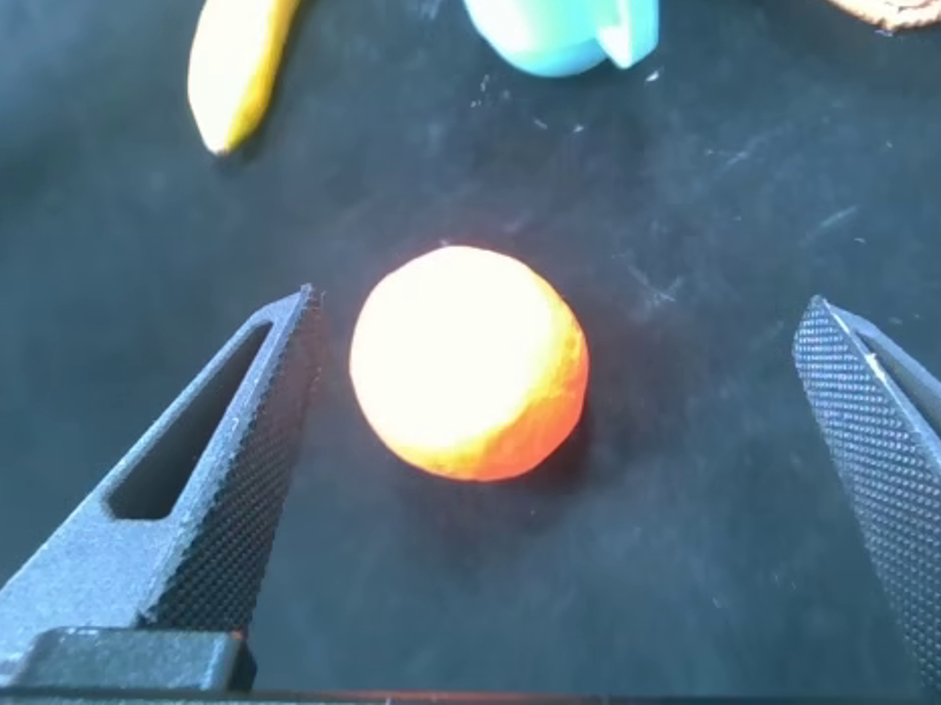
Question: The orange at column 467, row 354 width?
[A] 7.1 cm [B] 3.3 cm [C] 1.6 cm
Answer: [A]

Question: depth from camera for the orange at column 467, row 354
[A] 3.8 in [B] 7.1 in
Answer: [B]

